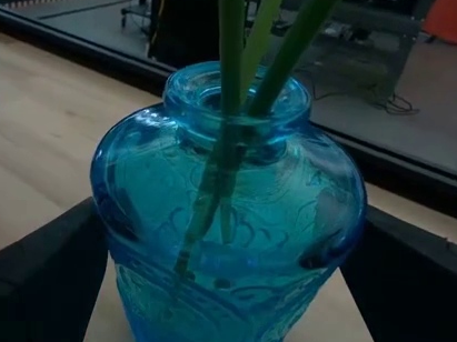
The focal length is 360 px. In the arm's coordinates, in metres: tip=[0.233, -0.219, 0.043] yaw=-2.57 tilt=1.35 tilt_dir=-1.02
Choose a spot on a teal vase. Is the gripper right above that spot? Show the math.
Teal vase: pixel (226, 214)
Going straight down, the gripper lands at: (201, 319)
Gap right in the picture: about -0.005 m, after correcting for the viewing angle (in raw pixels, the point is right of the landing spot)
Gap up in the picture: about -0.026 m, after correcting for the viewing angle (in raw pixels, the point is above the landing spot)
Picture right, in the arm's axes = (cos(yaw), sin(yaw)) = (cos(-2.57), sin(-2.57)) = (-0.841, -0.541)
Picture up, in the arm's axes = (-sin(yaw), cos(yaw)) = (0.541, -0.841)
Move = gap right * picture right + gap up * picture up = -0.005 * (-0.841, -0.541) + (-0.026) * (0.541, -0.841) = (-0.010, 0.025) m
New position = tip + move = (0.233, -0.219) + (-0.010, 0.025) = (0.223, -0.194) m
Distance to move = sqrt((-0.010)^2 + 0.025^2) = 0.027 m
Lined up (within 0.02 m)? 0.027 >= 0.02, so no
